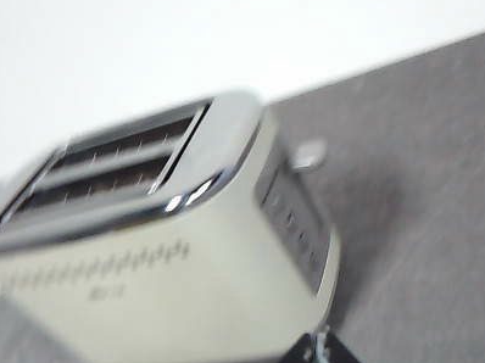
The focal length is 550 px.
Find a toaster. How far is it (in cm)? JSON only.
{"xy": [166, 241], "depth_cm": 34.9}
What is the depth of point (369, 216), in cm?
54.3
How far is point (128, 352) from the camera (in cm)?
45.5
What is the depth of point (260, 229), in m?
0.370
